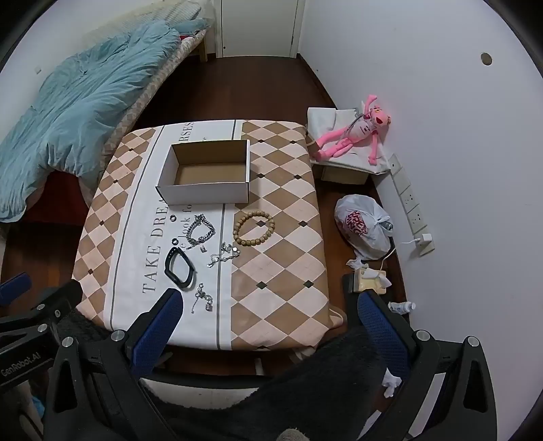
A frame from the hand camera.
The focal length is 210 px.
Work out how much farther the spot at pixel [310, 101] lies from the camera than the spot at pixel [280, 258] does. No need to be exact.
101 centimetres

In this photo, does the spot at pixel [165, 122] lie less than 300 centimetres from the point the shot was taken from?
Yes

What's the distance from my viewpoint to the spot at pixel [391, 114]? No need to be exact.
71 centimetres

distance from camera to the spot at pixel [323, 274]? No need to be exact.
38 centimetres

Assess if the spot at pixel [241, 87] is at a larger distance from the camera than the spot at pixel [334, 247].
Yes

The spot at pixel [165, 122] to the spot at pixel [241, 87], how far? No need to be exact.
69 centimetres

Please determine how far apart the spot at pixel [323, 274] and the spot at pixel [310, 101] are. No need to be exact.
150 centimetres

